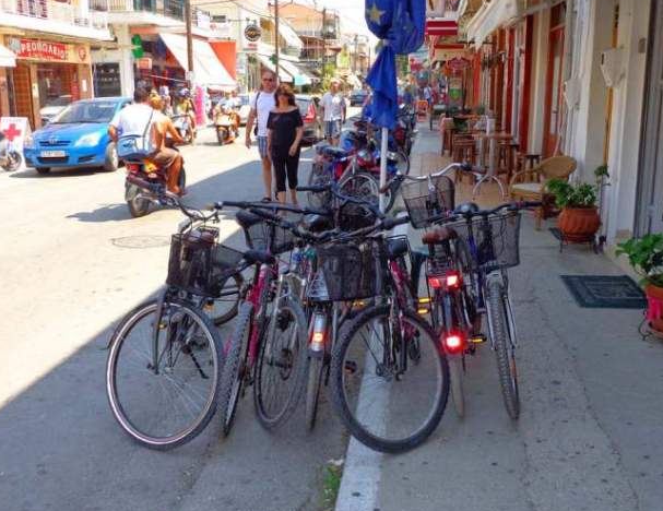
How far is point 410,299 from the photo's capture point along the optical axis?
4.05 meters

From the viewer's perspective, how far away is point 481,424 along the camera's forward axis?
386 centimetres

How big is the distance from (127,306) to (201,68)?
1241 inches

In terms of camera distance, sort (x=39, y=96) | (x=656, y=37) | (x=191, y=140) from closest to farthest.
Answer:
(x=656, y=37), (x=191, y=140), (x=39, y=96)

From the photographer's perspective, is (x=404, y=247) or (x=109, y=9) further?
(x=109, y=9)

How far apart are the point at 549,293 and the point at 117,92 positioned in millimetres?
31513

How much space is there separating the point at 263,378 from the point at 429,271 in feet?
3.50

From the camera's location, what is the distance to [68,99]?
29.4 m

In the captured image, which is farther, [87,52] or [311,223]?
[87,52]

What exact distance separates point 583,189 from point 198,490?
5190 mm

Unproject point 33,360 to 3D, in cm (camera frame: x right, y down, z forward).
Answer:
(-202, 71, 500)

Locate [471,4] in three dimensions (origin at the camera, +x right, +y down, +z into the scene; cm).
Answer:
(296, -530, 1521)

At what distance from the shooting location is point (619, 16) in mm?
6939

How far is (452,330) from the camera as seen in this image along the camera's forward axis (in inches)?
151

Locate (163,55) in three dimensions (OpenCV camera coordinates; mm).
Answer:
(-8362, -9963, 36015)

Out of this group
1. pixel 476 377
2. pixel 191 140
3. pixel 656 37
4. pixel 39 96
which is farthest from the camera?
pixel 39 96

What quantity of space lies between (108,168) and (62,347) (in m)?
10.2

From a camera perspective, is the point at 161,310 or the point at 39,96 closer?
the point at 161,310

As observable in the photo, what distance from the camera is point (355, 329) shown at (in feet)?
11.9

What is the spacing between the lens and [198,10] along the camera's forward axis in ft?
138

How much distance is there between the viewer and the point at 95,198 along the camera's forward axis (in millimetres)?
11539

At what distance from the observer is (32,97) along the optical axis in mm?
28242

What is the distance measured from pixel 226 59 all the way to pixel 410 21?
39.3m
